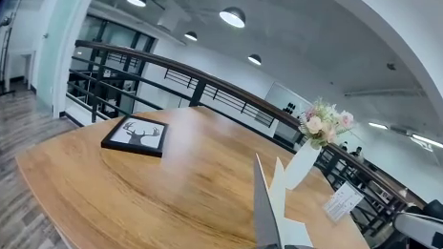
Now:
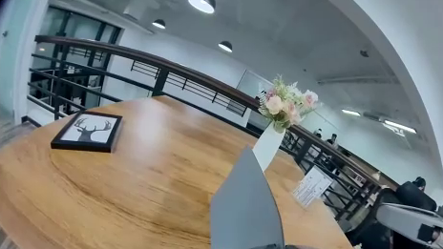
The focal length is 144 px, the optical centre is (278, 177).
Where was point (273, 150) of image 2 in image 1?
[308, 165]
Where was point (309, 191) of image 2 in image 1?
[340, 206]
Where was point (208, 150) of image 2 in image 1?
[247, 161]
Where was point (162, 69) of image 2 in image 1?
[197, 79]
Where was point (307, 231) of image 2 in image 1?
[337, 244]
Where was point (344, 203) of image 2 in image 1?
[368, 220]
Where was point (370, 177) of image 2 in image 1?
[397, 194]
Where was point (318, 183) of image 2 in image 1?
[349, 199]
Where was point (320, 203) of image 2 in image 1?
[349, 218]
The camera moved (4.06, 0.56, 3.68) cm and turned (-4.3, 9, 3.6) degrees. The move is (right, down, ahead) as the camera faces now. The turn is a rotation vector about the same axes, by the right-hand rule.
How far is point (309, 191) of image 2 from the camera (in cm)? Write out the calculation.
Same point in image 1: (340, 206)
Lens distortion: small
Without the rotation = (340, 206) rotated by (4.3, -9, -3.6) degrees = (315, 191)
Disparity in x = 315 - 309 = 6 px, too small to triangulate
Depth by eye ≈ 52.0 cm
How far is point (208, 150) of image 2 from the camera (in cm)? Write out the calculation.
Same point in image 1: (247, 161)
Lens distortion: too large to triangulate
Depth by eye ≈ 47.9 cm
